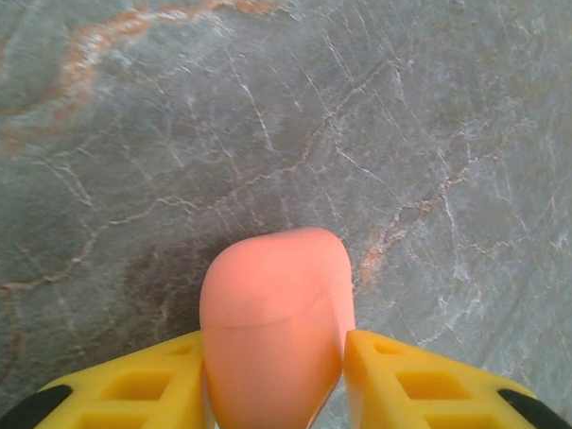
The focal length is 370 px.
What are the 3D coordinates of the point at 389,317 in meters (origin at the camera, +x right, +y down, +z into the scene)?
(0.041, 0.041, 0.149)

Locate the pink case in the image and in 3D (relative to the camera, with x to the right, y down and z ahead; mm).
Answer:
[278,295], at (-1, 15, 70)

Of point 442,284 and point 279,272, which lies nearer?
point 279,272

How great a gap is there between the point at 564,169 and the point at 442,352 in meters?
0.20

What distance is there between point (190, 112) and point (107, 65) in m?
0.02

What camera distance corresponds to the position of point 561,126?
0.28 metres

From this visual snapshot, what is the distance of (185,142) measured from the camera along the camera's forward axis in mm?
102

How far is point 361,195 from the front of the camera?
143 mm

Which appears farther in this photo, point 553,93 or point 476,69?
point 553,93

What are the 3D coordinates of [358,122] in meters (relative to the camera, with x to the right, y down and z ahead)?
(0.028, -0.036, 0.145)

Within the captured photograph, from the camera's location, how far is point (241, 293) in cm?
6.8

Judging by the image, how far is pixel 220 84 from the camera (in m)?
0.11

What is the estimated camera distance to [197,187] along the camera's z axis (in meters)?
0.10

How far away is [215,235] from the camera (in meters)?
0.10

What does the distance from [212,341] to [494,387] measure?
0.161ft

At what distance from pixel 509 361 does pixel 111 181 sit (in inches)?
8.75

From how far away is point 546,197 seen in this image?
0.845ft

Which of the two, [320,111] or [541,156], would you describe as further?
[541,156]
